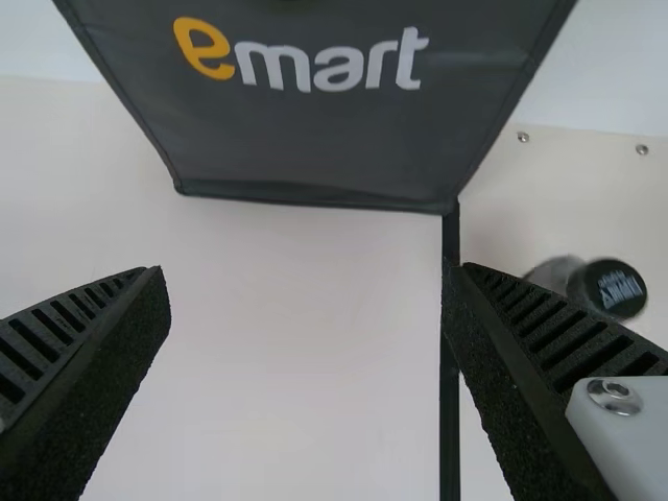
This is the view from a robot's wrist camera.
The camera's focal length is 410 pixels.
Tell me if the coffee bottle at pixel 617,288 is nearer to the camera than 30 cm. Answer: yep
Between pixel 307,116 and pixel 575,443, which is further from where the shot was taken? Answer: pixel 307,116
Check whether pixel 312,443 lies at a greater depth than pixel 2,136. Answer: nope
Which is closer: pixel 457,84, pixel 400,429? Answer: pixel 457,84
How far is pixel 2,136 to pixel 575,443? Answer: 59.6 cm
From where this photo was taken, how far away is pixel 9,266? Answer: 40.6 cm
